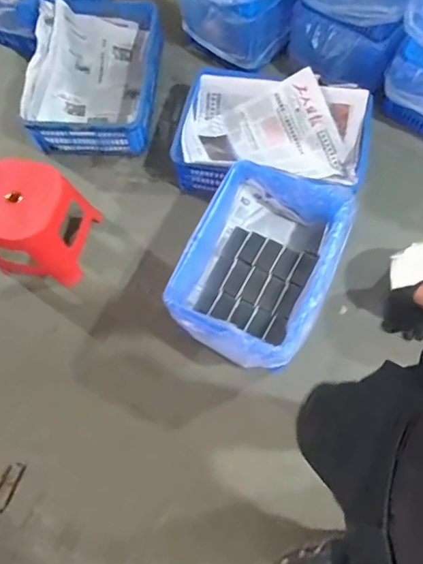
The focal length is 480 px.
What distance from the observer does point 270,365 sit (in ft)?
3.97

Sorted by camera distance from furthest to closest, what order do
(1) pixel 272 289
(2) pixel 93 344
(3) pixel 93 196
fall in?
(3) pixel 93 196, (2) pixel 93 344, (1) pixel 272 289

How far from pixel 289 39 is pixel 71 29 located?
83.9 cm

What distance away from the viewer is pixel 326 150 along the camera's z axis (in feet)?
5.06

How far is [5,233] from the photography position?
1359 millimetres

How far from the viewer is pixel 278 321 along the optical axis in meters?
1.34

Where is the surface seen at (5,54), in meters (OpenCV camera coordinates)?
(-0.842, -0.929, 1.926)

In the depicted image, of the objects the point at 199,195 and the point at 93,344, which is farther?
the point at 199,195

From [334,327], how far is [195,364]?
1.395 ft

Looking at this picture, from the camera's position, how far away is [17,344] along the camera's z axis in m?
1.56

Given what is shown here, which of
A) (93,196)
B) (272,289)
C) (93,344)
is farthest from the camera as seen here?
(93,196)

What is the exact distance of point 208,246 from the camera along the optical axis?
1.32m

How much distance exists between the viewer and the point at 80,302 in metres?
1.58

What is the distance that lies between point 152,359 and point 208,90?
917 mm

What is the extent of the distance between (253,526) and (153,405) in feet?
1.38

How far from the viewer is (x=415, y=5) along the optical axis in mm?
1255

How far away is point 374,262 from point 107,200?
0.89 m

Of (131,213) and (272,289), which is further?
(131,213)

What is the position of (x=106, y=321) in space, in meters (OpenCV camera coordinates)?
(-0.331, 0.123, 1.565)

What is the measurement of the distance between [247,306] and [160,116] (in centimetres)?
82.8

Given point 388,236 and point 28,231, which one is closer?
point 28,231

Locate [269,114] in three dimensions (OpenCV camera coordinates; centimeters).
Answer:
(19.6, -56.7, 158.3)

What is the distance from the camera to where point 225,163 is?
1.47m
